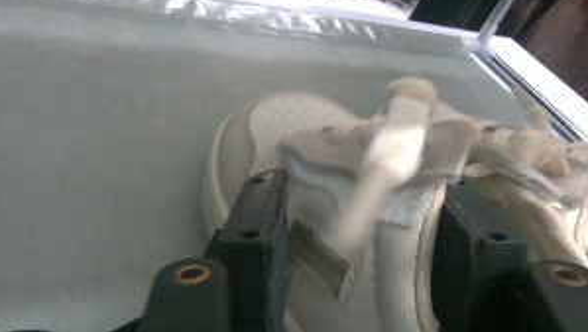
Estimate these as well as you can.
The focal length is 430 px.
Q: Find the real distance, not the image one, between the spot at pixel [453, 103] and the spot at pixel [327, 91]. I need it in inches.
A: Straight line: 4.0 inches.
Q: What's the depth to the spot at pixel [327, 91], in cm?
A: Roughly 25.0 centimetres.
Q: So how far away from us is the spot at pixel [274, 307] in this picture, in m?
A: 0.080 metres.
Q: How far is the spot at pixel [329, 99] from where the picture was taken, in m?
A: I'd estimate 0.244 metres.
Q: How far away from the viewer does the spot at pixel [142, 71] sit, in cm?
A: It's roughly 20.9 centimetres from the lens.
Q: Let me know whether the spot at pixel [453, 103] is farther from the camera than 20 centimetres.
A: yes
